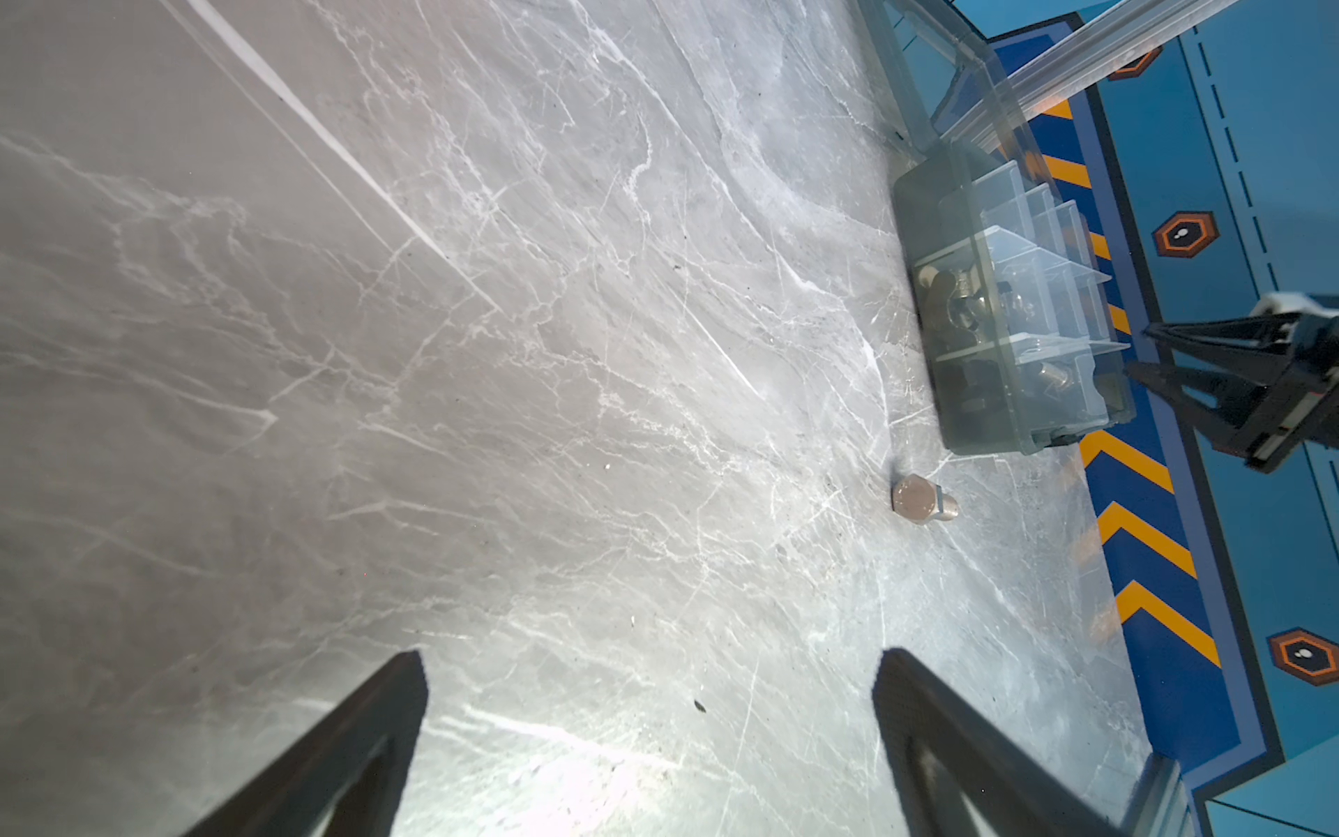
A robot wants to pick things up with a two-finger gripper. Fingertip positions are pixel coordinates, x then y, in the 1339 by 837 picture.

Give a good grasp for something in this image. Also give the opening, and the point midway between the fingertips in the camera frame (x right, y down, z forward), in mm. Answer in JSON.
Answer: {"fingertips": [[899, 531], [910, 471]], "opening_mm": 38, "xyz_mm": [148, 49, 274]}

